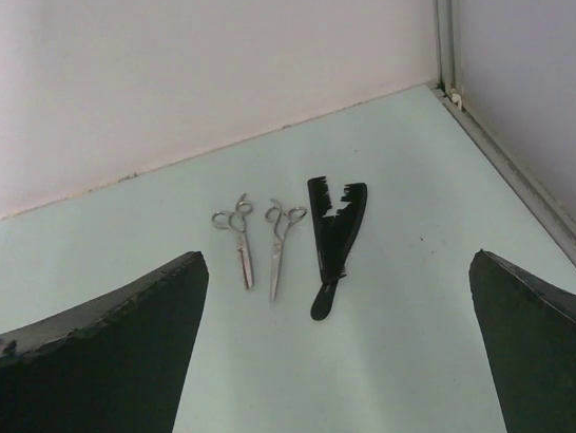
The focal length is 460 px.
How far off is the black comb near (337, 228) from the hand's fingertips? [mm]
roughly 396 mm
